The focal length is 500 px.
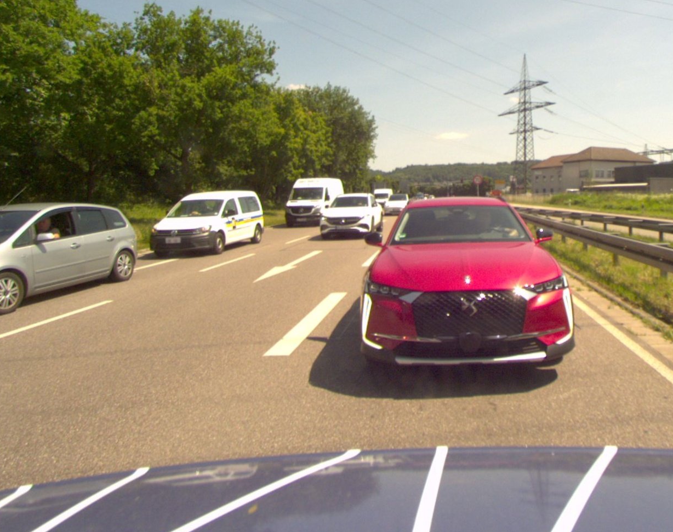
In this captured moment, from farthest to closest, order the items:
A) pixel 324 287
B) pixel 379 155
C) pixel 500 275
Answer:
pixel 379 155
pixel 324 287
pixel 500 275

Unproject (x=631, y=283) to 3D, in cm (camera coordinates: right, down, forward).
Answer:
(469, 33, 726)

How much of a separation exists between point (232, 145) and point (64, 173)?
16503 millimetres

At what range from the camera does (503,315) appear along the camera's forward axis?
364 cm

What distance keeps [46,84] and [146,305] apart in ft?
58.9

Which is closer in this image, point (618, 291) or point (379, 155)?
point (618, 291)

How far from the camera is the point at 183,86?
22218mm

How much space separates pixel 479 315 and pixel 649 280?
17.9ft

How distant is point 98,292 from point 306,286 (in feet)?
13.0

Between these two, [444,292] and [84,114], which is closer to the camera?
[444,292]

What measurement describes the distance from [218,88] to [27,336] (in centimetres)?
1715

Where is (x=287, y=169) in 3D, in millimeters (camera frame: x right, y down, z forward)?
(-3080, -6783, 35725)

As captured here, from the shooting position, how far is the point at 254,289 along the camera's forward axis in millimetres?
9838

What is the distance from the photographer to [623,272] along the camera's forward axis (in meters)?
8.18

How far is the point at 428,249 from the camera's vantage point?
20.2 feet

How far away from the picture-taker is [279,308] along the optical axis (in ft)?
26.2

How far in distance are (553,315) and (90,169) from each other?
33.6 m

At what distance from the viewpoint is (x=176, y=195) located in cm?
4334

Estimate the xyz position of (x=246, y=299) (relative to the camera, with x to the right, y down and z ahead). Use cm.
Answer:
(-135, 51, 887)

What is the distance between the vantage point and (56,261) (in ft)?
30.3

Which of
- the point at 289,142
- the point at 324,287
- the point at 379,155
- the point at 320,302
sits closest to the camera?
the point at 320,302

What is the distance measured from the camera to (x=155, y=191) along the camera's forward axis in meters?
44.3

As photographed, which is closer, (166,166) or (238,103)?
(238,103)
